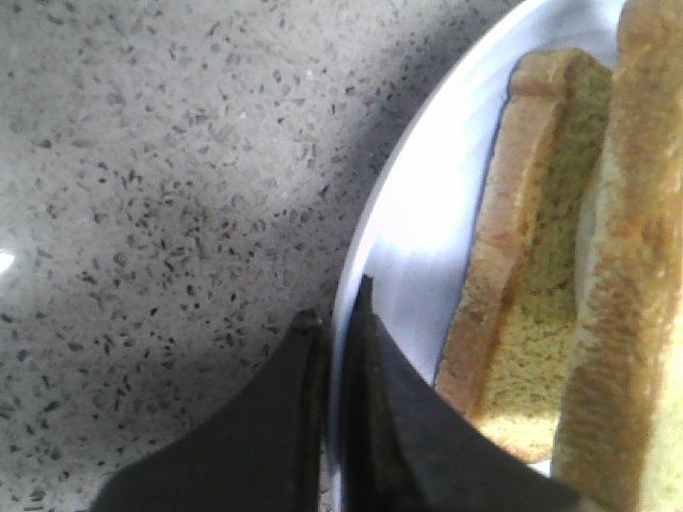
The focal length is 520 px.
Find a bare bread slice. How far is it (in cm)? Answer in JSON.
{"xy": [504, 365], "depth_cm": 14.3}
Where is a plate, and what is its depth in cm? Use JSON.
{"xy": [411, 240], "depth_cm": 14.6}
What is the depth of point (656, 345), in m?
0.106
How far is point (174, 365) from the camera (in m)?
0.130
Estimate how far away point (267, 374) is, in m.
0.088
